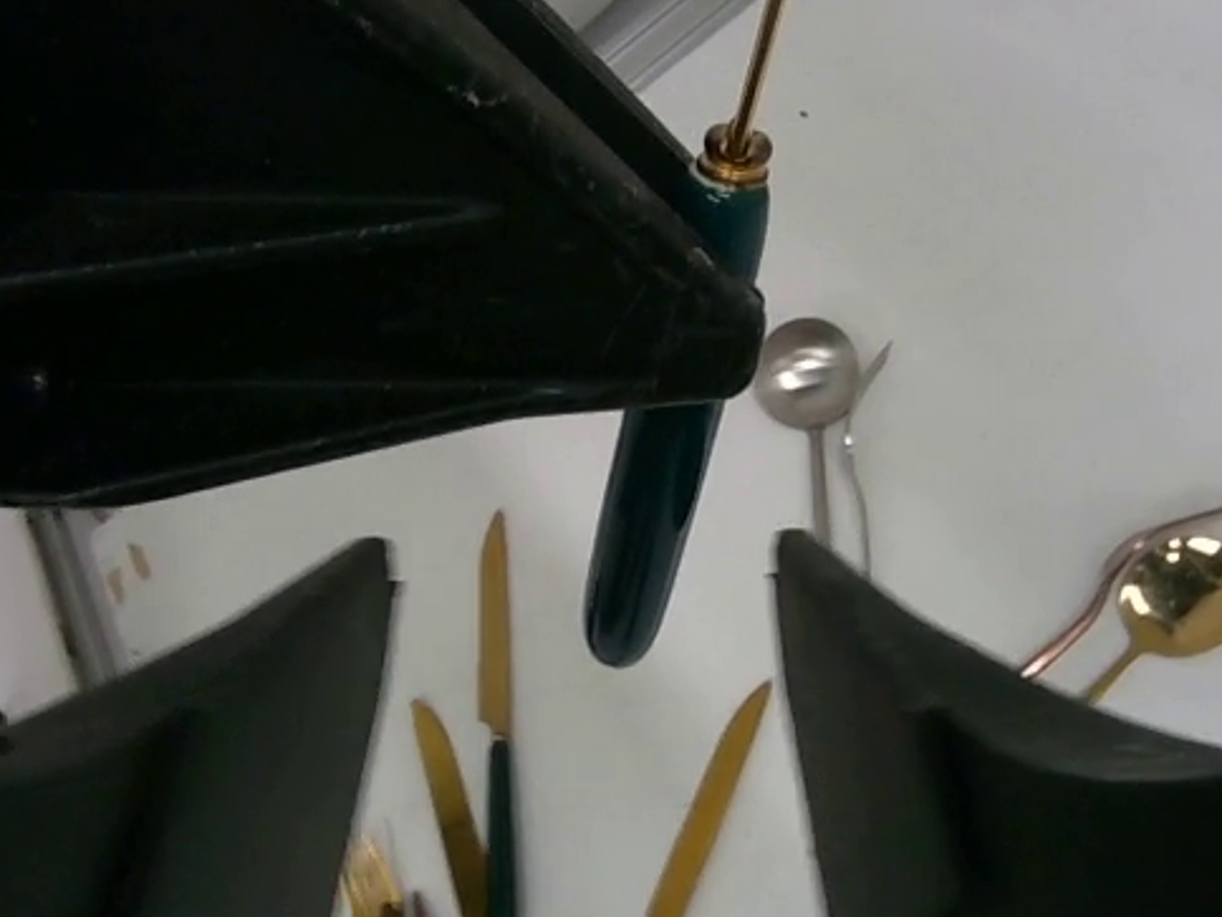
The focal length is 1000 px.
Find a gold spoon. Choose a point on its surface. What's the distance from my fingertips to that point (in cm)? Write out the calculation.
Where the fingertips would meet: pixel (583, 556), depth ≈ 14.9 cm
Gold spoon: pixel (1187, 589), depth ≈ 36.3 cm
Ahead = object depth − fingertip depth = 36.3 − 14.9 = 21.4 cm
Right of the fingertips ≈ 21.4 cm
Down from the fingertips ≈ 4.1 cm
Straight-line distance = √(ahead² + right² + down²) = √(21.4² + 21.4² + 4.1²) = 30.5 cm
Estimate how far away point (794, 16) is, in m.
0.59
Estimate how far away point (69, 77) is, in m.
0.08
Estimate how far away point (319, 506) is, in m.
0.55
